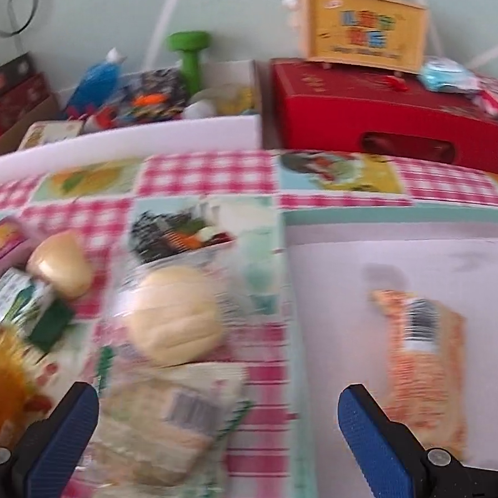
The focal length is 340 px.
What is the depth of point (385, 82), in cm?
40.0
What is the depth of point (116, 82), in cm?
52.6
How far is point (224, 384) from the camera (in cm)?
17.5
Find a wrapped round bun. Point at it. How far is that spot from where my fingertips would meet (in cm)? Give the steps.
Where the fingertips would meet: at (217, 385), depth ≈ 12.9 cm
Wrapped round bun: at (173, 322), depth ≈ 18.0 cm
Ahead = object depth - fingertip depth = 18.0 - 12.9 = 5.1 cm
Right of the fingertips ≈ -2.3 cm
Down from the fingertips ≈ -2.0 cm
Straight-line distance = √(ahead² + right² + down²) = √(5.1² + (-2.3)² + (-2.0)²) = 5.9 cm
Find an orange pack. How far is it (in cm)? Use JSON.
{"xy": [426, 366], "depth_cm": 13.2}
